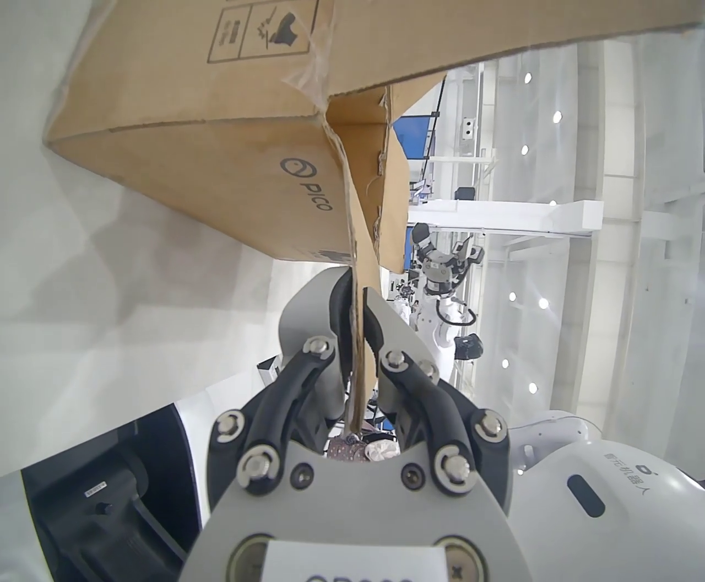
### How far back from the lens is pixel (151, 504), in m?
Roughly 0.539 m.

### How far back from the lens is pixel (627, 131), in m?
Roughly 4.885 m.

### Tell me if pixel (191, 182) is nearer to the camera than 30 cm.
Yes.

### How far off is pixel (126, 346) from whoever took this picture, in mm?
Roughly 187 mm.

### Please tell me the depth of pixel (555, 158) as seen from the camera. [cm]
Roughly 600.2 cm.

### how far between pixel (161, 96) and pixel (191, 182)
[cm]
Roughly 5.9 cm.

